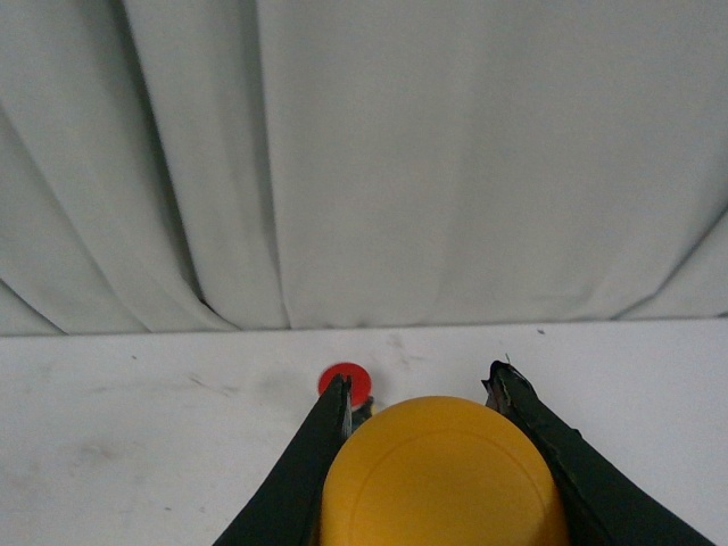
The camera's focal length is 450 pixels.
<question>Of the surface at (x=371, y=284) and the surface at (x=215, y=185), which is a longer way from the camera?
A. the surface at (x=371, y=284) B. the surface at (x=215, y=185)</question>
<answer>A. the surface at (x=371, y=284)</answer>
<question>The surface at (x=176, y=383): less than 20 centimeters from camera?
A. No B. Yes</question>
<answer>A. No</answer>
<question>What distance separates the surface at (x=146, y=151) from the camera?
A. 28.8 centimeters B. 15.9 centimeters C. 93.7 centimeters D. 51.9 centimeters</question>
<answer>A. 28.8 centimeters</answer>
